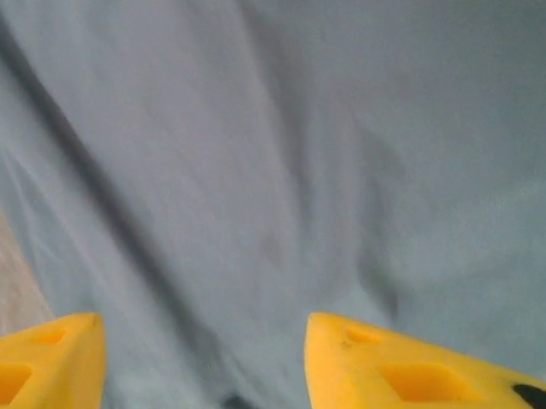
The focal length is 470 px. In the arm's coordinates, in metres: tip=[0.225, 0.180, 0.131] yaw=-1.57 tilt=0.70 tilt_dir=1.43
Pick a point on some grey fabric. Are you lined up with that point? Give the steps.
Grey fabric: at (255, 100)
Going straight down, the gripper lands at: (403, 167)
Gap right in the picture ~ -0.066 m
Gap up in the picture ~ 0.015 m
Picture right, in the arm's axes = (cos(yaw), sin(yaw)) = (cos(-1.57), sin(-1.57)) = (0.001, -1.000)
Picture up, in the arm's axes = (-sin(yaw), cos(yaw)) = (1.000, 0.001)
Move = gap right * picture right + gap up * picture up = -0.066 * (0.001, -1.000) + 0.015 * (1.000, 0.001) = (0.015, 0.066) m
Goal = tip + move = (0.225, 0.180) + (0.015, 0.066) = (0.240, 0.246) m
Distance to move = sqrt(0.015**2 + 0.066**2) = 0.068 m
Lined up (within 0.02 m)? 0.068 >= 0.02, so no
